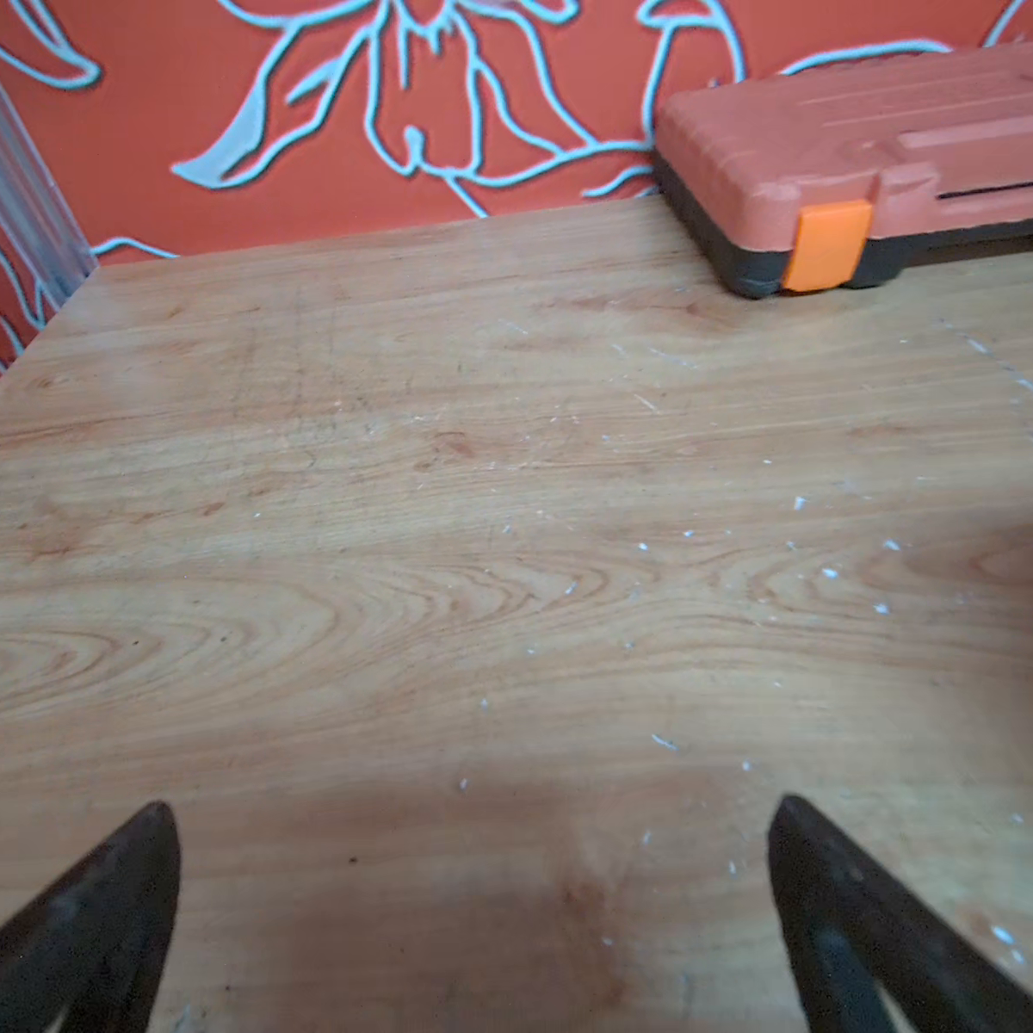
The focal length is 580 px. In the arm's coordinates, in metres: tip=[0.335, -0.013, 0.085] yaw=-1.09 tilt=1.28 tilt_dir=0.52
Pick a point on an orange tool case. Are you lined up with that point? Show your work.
Orange tool case: pixel (834, 170)
Spot straight below the gripper: (505, 935)
Error right in the picture ~ 0.182 m
Error up in the picture ~ 0.280 m
Picture right, in the arm's axes = (cos(yaw), sin(yaw)) = (cos(-1.09), sin(-1.09)) = (0.462, -0.887)
Picture up, in the arm's axes = (-sin(yaw), cos(yaw)) = (0.887, 0.462)
Move = error right * picture right + error up * picture up = 0.182 * (0.462, -0.887) + 0.280 * (0.887, 0.462) = (0.332, -0.032) m
Goal = tip + move = (0.335, -0.013) + (0.332, -0.032) = (0.667, -0.045) m
Length of the move = sqrt(0.332**2 + (-0.032)**2) = 0.334 m
Lined up (within 0.02 m)? 0.334 >= 0.02, so no
